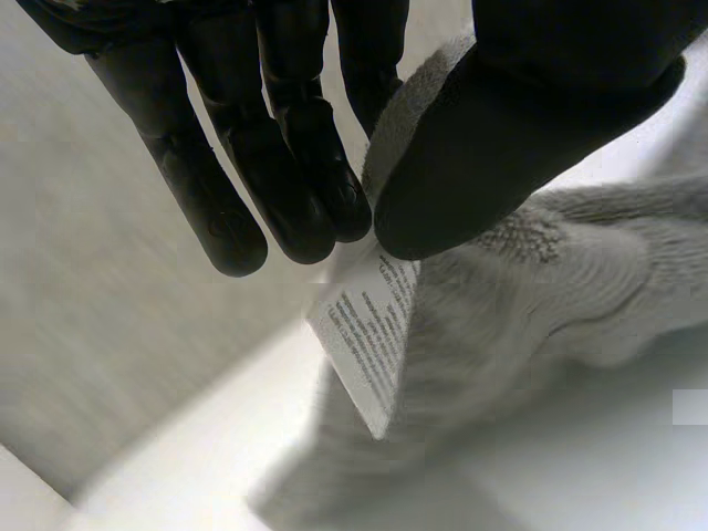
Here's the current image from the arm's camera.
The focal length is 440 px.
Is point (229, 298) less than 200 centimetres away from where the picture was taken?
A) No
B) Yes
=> B)
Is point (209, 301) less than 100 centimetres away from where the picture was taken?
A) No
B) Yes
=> B)
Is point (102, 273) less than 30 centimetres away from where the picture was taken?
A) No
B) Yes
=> A)
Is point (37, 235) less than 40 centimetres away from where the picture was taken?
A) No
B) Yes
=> A)
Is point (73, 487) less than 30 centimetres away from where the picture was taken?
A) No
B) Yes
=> A)
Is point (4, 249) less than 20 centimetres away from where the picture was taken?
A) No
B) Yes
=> A)
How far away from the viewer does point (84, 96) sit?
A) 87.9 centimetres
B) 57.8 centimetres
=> B)
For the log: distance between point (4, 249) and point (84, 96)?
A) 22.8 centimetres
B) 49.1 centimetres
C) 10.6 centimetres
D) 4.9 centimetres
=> A)
